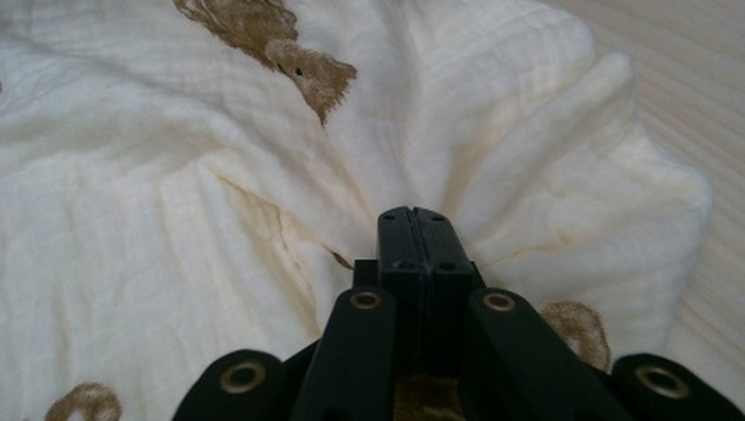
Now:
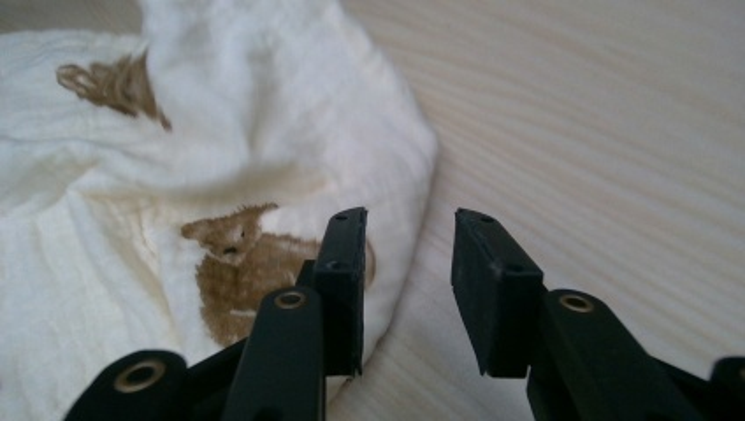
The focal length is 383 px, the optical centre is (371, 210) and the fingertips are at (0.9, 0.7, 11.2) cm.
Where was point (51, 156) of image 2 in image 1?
[185, 123]
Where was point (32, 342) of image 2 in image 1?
[156, 353]
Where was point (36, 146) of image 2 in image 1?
[168, 101]
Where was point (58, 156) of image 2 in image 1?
[194, 126]
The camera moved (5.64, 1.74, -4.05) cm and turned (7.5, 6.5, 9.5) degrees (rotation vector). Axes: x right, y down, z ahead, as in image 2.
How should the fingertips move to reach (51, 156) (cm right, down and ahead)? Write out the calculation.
Match in image 1: (185, 123)
Lens distortion: small
Without the rotation = (185, 123) rotated by (-7.5, -6.5, -9.5) degrees = (123, 207)
Disparity in x = 123 - 51 = 72 px
Pixels from centre = 123 - 371 = -248 px
Depth = (focal length * move right - pixels from centre * move ahead) / disparity = (383 * 5.64 - (-248) * (-4.05)) / 72 = (2160.12 - 1004.4) / 72 = 1155.72 / 72 = 16.1 cm
Right of the camera ~ -13.6 cm
Down from the camera ~ -2.3 cm
From the fingertips = (right, down, depth) - fingertips = (-13.6, -2.3, 16.1) - (0.9, 0.7, 11.2) = (-14.5, -3.0, 4.9) cm
Is that point where the fingertips would close? no
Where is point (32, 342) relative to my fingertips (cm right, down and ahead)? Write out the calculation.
Match in image 1: (156, 353)
Lens distortion: small
Without the rotation = (156, 353) rotated by (-7.5, -6.5, -9.5) degrees = (113, 470)
Disparity in y = 470 - 342 = 128 px
Pixels from centre = 470 - 210 = 260 px
Depth = (focal length * move down - pixels from centre * move ahead) / disparity = (383 * 1.74 - 260 * (-4.05)) / 128 = (666.42 - (-1053)) / 128 = 1719.42 / 128 = 13.4 cm
Right of the camera ~ -12.0 cm
Down from the camera ~ 4.7 cm
From the fingertips = (right, down, depth) - fingertips = (-12.0, 4.7, 13.4) - (0.9, 0.7, 11.2) = (-12.9, 4.0, 2.2) cm
Is that point where the fingertips would close? no
